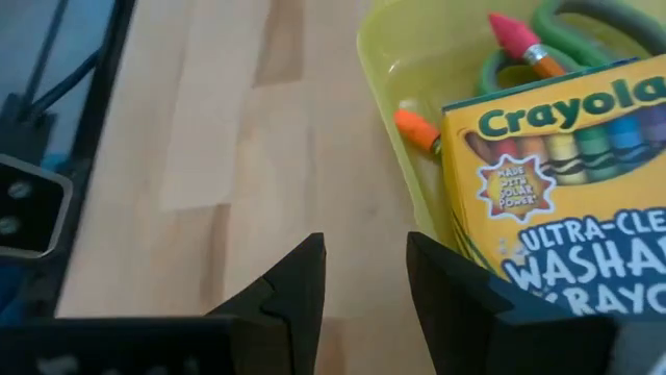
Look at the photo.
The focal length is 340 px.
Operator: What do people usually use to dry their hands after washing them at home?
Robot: A towel
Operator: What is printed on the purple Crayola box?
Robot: The Crayola box is actually yellow, and its printing includes the words "Made with solar power".
Operator: closer to camera: the spot at pixel (112,286) or the green-handled scissors at (552,32)? Use a full sentence.
Robot: Looking at the spot at pixel (112,286) and the green-handled scissors at (552,32), the camera sits closer to the green-handled scissors at (552,32).
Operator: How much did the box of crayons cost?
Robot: The photo doesn't show a price, so I can't tell what the crayons cost.
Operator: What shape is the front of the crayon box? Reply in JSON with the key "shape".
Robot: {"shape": "rectangular"}
Operator: How far does the camera sit from the spot at pixel (162,117) (meters)? Use a full sentence.
Robot: Along the camera's viewing axis, the spot at pixel (162,117) is 0.208m out.
